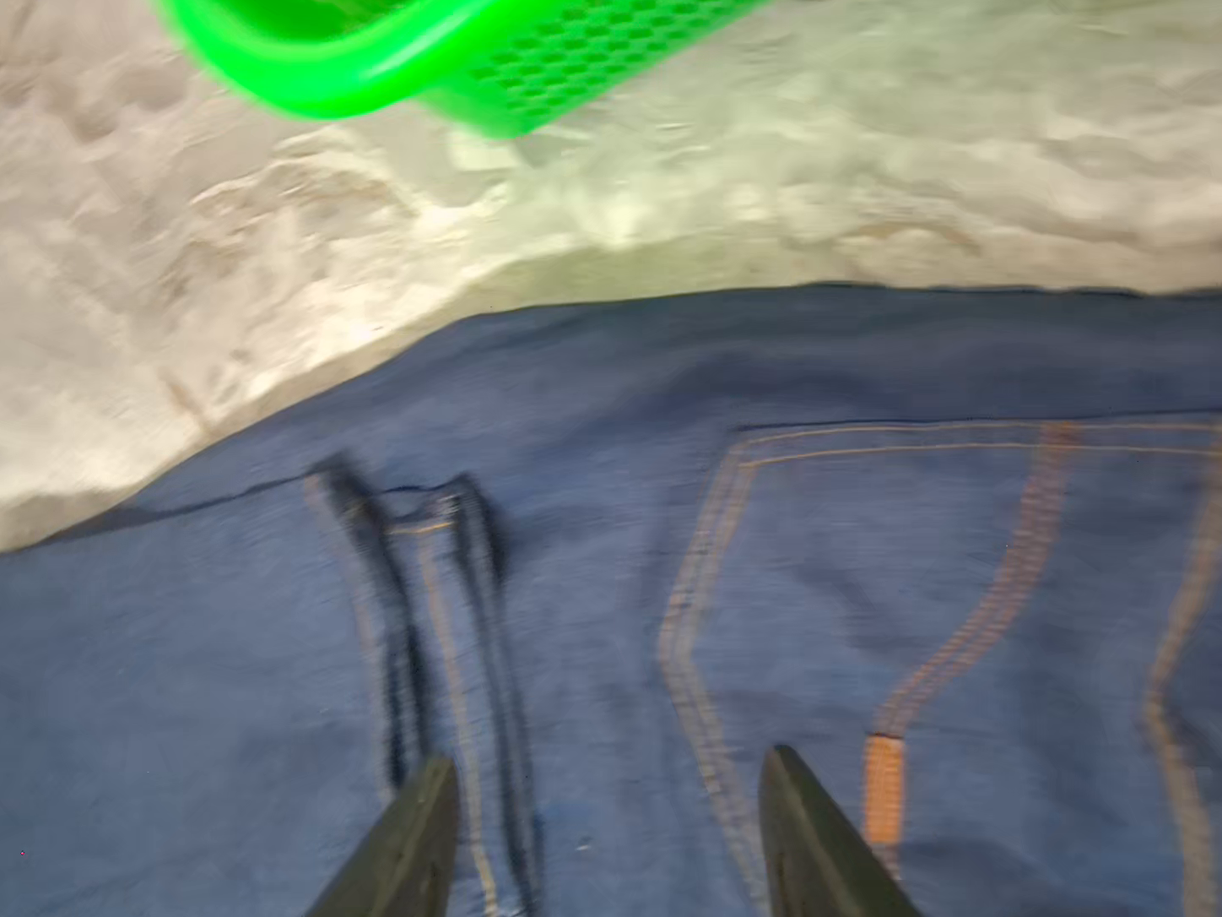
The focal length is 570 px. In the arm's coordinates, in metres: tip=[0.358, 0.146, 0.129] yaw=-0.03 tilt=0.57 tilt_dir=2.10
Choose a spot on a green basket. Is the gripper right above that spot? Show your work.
Green basket: pixel (499, 40)
Where the gripper would land: (693, 623)
Error right in the image ≈ -0.030 m
Error up in the image ≈ 0.137 m
Image right, in the arm's axes = (cos(yaw), sin(yaw)) = (cos(-0.03), sin(-0.03)) = (1.000, -0.030)
Image up, in the arm's axes = (-sin(yaw), cos(yaw)) = (0.030, 1.000)
Move = error right · image right + error up · image up = -0.030 · (1.000, -0.030) + 0.137 · (0.030, 1.000) = (-0.026, 0.138) m
Target = tip + move = (0.358, 0.146) + (-0.026, 0.138) = (0.332, 0.284) m
Distance to move = √((-0.026)² + 0.138²) = 0.140 m
Lined up (within 0.02 m)? 0.140 ≥ 0.02, so no
